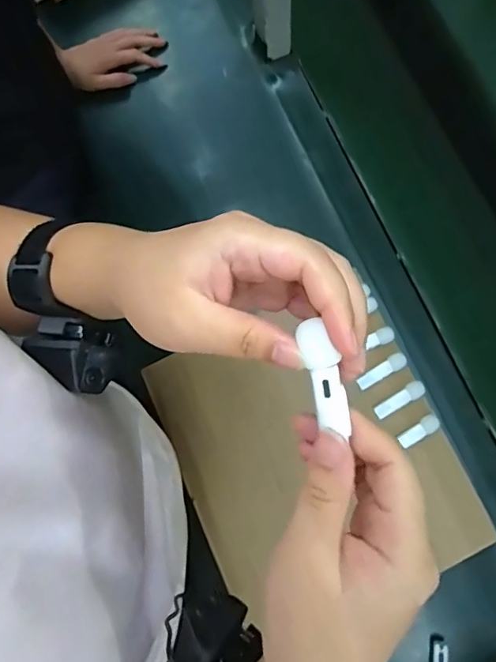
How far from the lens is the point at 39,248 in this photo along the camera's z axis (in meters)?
0.285

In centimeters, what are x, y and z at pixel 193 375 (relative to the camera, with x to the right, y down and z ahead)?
(-6.0, 4.7, 59.1)

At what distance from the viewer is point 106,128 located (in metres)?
0.724

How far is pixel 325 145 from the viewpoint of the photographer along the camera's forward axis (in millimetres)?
689

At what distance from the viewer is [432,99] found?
33.84 inches

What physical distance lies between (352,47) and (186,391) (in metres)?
0.717

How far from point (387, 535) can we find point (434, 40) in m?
0.882

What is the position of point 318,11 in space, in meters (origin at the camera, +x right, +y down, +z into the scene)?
(0.124, -0.563, 0.765)

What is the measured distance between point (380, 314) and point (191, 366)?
0.776ft

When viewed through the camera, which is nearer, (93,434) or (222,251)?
(222,251)

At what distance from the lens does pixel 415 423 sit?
0.560m

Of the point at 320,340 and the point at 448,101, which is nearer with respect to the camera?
the point at 320,340

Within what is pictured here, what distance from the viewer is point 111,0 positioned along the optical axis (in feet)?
2.459

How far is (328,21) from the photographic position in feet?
2.563

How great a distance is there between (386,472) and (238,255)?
4.47 inches

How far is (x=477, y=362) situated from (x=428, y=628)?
43.5 cm

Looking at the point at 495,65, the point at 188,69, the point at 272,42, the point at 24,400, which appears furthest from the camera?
the point at 495,65

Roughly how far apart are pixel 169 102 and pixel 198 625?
0.686 m

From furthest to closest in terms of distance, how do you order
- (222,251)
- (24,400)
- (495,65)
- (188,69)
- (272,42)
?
(495,65) > (188,69) > (272,42) > (24,400) > (222,251)

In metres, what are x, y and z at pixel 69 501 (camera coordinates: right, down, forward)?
(-0.090, 0.084, 0.273)

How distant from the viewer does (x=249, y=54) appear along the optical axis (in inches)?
27.46

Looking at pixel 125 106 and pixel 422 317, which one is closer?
pixel 422 317

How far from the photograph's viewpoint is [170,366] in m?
0.600
